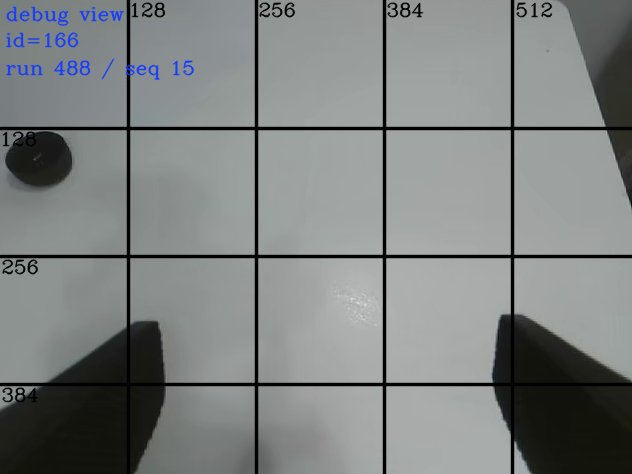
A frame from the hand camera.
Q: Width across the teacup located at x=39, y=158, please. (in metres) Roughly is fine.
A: 0.05m
